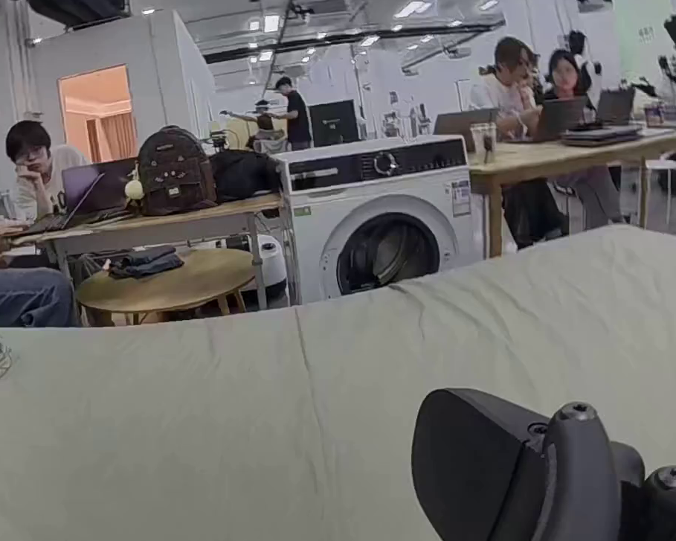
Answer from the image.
The distance between the lens and point [458, 460] is ten centimetres.
Comparing how far point [265, 12] and point [491, 229] are from the camera, the farther is point [265, 12].
In the depth comparison of point [162, 150] and point [483, 216], the closer one is point [162, 150].
Looking at point [512, 178] and point [372, 360], what sits nearer the lens is point [372, 360].
The 3D distance between point [512, 178] and point [491, 229] comes to nineteen centimetres.
